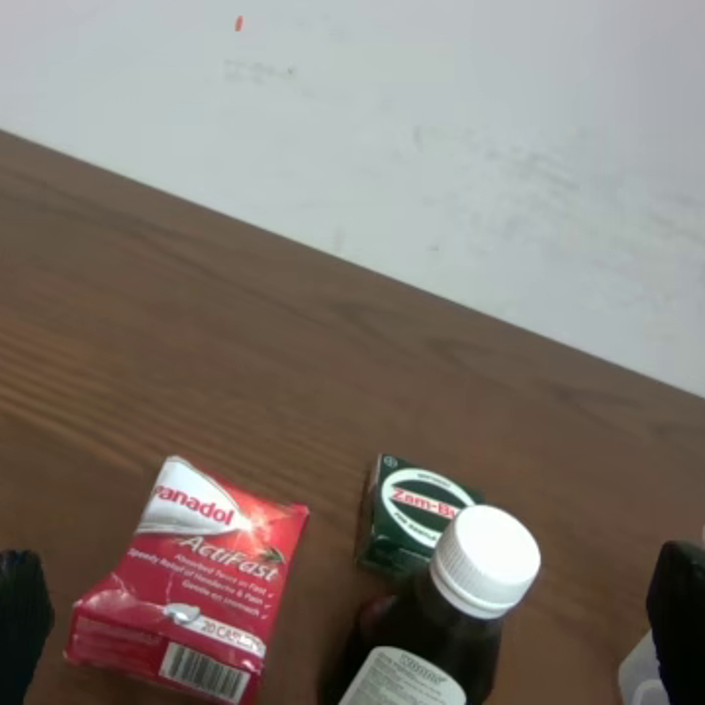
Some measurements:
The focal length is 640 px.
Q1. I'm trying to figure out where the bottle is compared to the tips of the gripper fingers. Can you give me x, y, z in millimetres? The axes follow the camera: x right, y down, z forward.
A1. (29, 66, 112)

